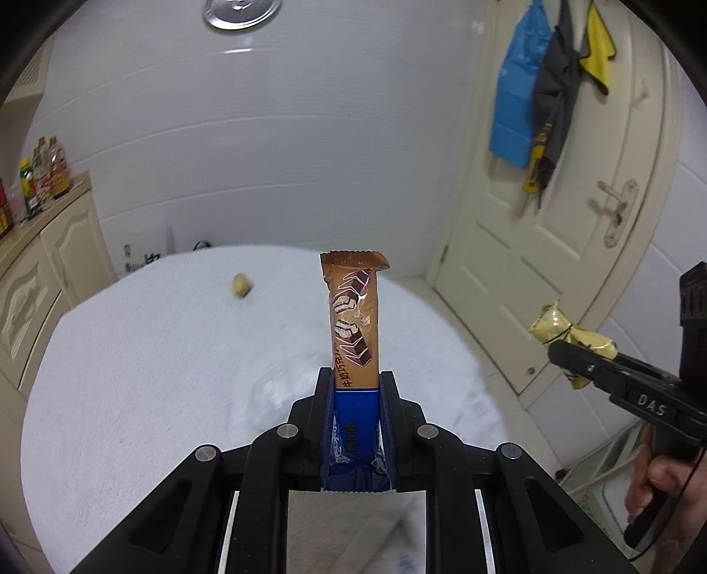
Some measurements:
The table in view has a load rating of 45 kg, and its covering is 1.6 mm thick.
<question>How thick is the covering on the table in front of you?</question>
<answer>The table covering is 1.6 mm thick.</answer>
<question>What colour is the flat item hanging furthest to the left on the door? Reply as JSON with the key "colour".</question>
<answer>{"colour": "blue"}</answer>
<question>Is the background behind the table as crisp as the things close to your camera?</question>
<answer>No, the background looks softer and a little hazy compared with the nearby gripper.</answer>
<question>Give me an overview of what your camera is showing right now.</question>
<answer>A black gripper holds an upright snack bar in front of a large table with a white covering. On the right, a hand holds a second black device gripping a shiny gold wrapper, in front of a door with items hanging on it. Bottles stand on a cabinet to the left, and the wall behind is tiled.</answer>
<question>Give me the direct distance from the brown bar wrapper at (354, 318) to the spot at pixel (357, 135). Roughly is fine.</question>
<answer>roughly 93 cm</answer>
